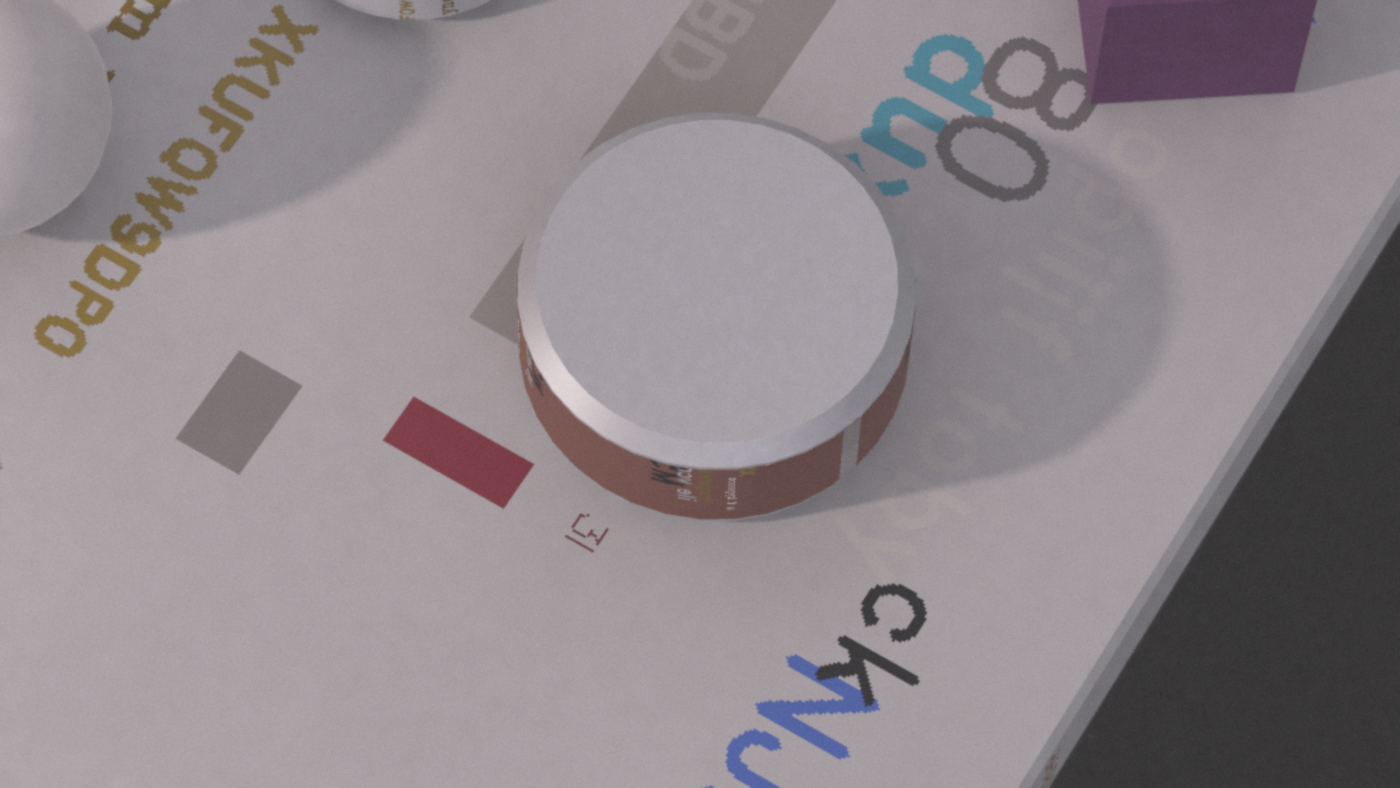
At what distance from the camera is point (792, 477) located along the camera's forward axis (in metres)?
1.08

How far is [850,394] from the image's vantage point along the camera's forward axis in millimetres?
1077

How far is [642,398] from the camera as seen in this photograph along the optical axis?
107.5 cm

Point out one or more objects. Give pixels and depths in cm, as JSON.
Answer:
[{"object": "can", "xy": [715, 316], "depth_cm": 108.4}]

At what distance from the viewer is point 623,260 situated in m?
1.09

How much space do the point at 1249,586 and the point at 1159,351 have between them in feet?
2.45

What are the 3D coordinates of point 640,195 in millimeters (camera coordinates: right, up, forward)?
(-13, 42, 1096)

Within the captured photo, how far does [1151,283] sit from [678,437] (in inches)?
4.85

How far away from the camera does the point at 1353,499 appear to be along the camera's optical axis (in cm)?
187.2

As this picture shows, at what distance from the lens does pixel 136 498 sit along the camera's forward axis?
110.1cm

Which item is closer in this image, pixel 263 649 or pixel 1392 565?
pixel 263 649

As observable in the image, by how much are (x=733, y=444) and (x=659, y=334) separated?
3.0 cm

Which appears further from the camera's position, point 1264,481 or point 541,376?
point 1264,481

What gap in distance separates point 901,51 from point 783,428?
119mm

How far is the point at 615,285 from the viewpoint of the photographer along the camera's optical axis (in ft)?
3.56

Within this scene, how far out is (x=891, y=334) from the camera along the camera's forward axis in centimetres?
108.3

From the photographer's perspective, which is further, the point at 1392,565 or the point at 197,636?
the point at 1392,565

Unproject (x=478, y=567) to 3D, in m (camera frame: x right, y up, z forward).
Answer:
(-0.047, -0.037, 1.096)
